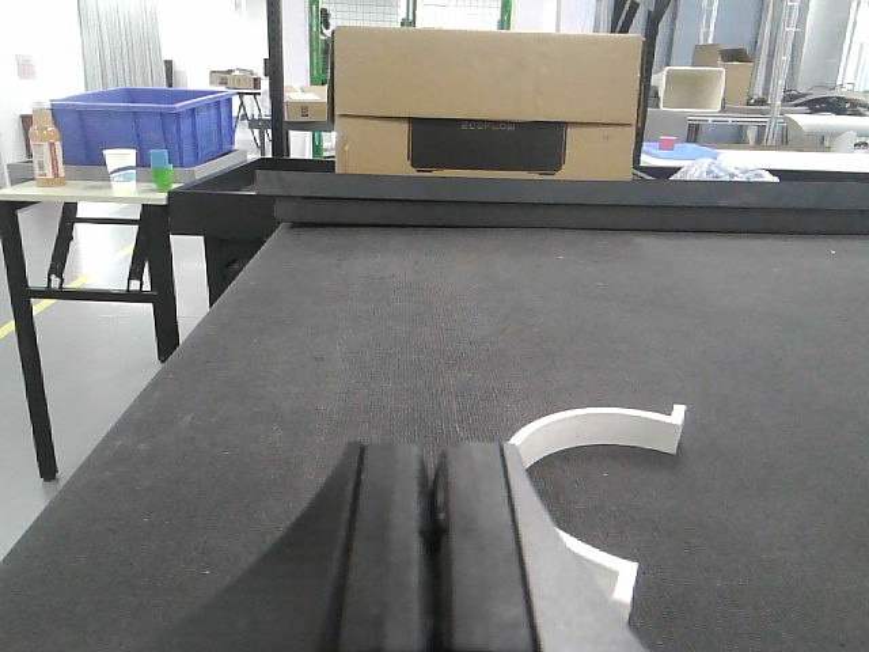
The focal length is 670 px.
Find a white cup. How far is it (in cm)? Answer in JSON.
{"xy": [118, 159], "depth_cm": 143.8}
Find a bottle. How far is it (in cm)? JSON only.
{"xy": [46, 148], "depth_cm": 141.8}
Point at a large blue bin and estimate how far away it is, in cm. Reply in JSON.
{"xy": [188, 122], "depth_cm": 156.0}
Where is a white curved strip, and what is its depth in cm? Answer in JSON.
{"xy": [592, 427], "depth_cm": 43.3}
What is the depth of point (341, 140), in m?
1.013
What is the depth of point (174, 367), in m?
0.542
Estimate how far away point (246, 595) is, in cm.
7.5
